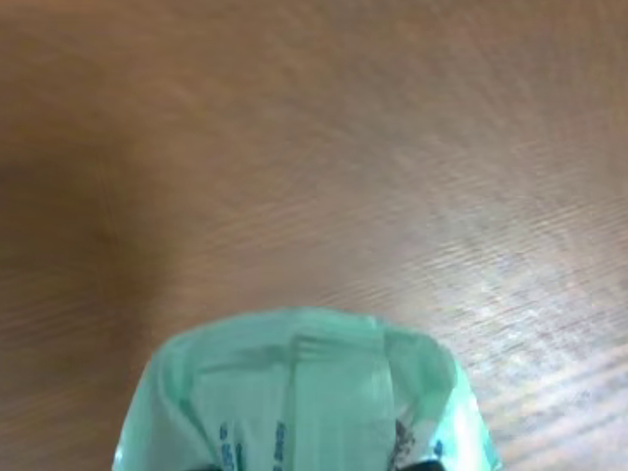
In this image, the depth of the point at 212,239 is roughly 5 in.
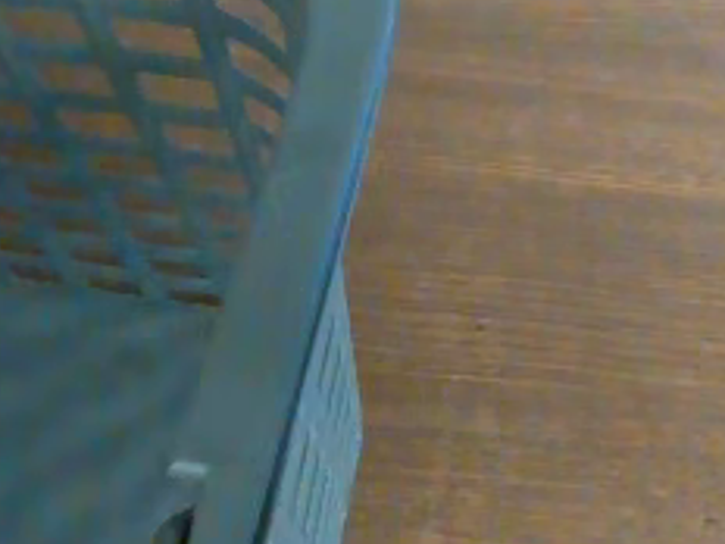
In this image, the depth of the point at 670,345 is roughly 18 in.
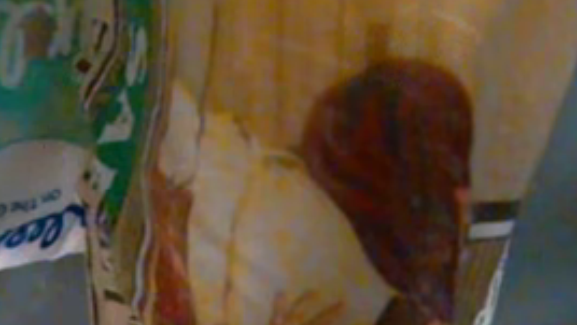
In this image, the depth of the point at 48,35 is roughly 4 in.
